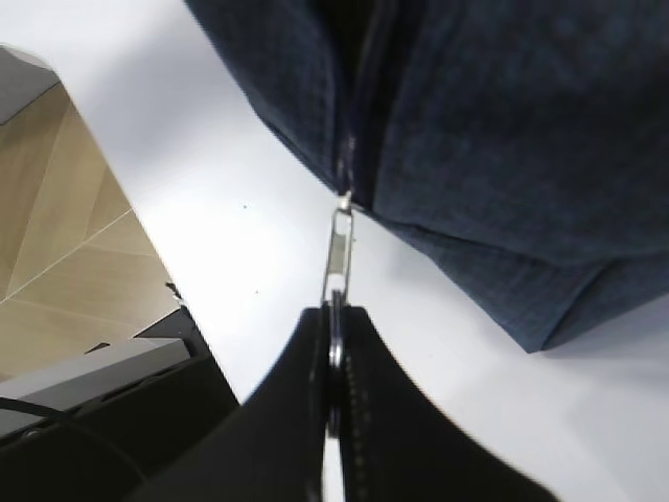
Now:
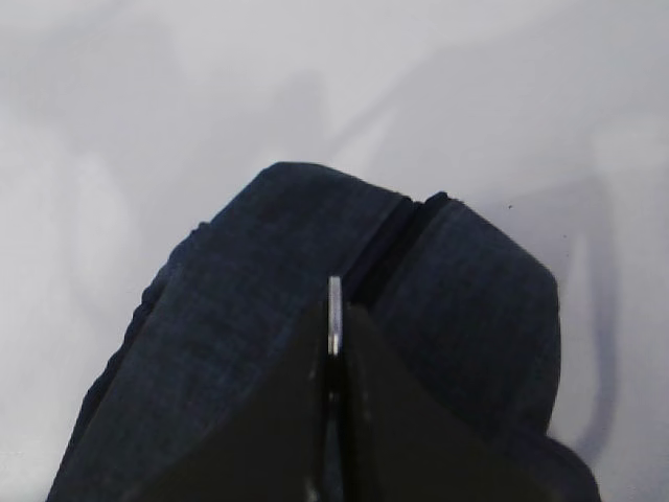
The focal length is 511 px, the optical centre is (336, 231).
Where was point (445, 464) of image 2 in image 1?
on the gripper
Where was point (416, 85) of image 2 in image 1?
out of view
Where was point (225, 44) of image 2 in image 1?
out of view
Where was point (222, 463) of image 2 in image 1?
on the gripper
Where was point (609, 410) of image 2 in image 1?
out of view
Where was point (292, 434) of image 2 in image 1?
on the gripper
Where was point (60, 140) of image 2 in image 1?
out of view
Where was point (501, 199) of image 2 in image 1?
out of view
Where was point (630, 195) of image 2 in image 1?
out of view
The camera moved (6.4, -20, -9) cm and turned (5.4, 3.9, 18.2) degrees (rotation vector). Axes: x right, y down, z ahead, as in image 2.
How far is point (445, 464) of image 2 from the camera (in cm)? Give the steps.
Same point in image 1: it moves with the camera, so can't triangulate
Estimated depth ≈ 6.2 cm
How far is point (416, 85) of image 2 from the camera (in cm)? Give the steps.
Same point in image 1: out of view, so can't triangulate
Estimated depth ≈ 37.8 cm
